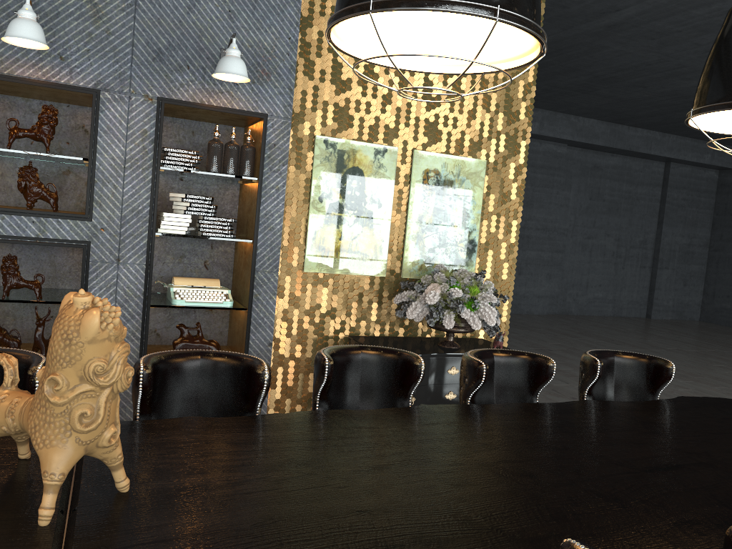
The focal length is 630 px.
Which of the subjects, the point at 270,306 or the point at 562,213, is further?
the point at 562,213

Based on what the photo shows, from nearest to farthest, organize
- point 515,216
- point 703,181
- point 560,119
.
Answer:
point 515,216 → point 560,119 → point 703,181

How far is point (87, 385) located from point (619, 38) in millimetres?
8412

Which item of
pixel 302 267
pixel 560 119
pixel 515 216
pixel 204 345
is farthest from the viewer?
pixel 560 119

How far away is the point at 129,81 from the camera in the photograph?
4175mm

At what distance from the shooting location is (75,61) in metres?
4.03

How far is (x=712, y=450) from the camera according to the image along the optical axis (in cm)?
241

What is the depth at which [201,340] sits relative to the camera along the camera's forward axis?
178 inches

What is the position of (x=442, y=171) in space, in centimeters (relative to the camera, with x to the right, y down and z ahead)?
(65, -82, 538)

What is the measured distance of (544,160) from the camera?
13.8m

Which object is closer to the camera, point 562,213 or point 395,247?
point 395,247

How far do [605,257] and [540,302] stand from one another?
7.17 feet

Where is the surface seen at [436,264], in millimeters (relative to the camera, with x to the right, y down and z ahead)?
(605, -34, 5450)

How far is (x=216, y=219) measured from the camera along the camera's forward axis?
178 inches

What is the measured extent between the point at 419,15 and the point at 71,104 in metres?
3.40

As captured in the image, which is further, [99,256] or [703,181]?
[703,181]

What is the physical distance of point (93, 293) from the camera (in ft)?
13.8

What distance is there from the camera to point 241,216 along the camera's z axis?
4945 millimetres

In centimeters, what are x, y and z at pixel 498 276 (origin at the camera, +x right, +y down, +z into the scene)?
(120, 7, 575)

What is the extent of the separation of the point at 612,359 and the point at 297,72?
10.1 ft

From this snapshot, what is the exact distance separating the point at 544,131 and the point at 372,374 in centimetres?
1134

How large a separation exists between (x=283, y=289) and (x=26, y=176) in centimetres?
193

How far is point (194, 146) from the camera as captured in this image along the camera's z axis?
16.2 ft
